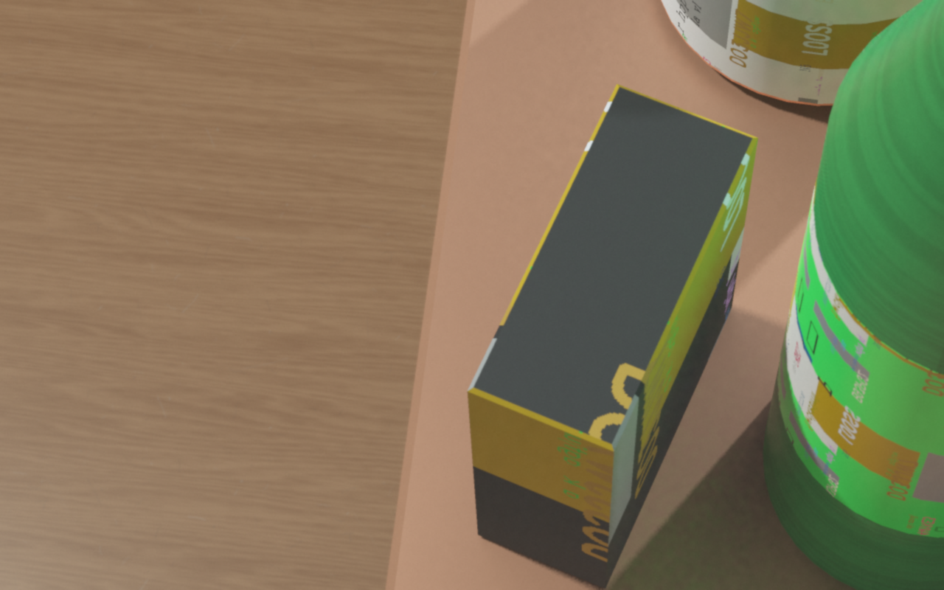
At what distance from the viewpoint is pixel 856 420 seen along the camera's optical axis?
468 millimetres

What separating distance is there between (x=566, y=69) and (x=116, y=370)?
2.597 ft

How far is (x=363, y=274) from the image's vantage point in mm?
1367

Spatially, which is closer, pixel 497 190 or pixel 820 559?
pixel 820 559

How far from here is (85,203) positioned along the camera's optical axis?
1387mm

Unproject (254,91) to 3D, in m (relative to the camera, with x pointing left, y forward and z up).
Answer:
(0.114, 1.411, 0.107)

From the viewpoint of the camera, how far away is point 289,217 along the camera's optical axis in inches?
54.38

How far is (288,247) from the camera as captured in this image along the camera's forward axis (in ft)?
4.51

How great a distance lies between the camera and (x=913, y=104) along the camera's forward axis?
1.303 ft

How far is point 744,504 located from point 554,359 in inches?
3.48

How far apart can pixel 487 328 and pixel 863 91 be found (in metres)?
0.16

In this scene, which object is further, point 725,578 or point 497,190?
point 497,190

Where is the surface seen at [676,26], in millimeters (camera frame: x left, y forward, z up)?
(-44, 585, 58)

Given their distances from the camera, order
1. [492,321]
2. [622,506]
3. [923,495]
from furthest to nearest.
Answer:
[492,321], [622,506], [923,495]

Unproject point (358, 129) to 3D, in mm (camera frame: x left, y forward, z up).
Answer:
(59, 1401, 86)

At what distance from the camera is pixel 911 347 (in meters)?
0.43

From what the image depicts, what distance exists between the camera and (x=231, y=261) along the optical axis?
137.2cm

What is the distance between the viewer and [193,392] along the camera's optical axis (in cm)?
134.3

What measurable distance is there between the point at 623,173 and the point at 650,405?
4.3cm

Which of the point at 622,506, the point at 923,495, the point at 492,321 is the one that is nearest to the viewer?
the point at 923,495

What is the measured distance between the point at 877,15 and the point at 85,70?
3.030 ft

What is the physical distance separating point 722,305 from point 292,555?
78.6 centimetres
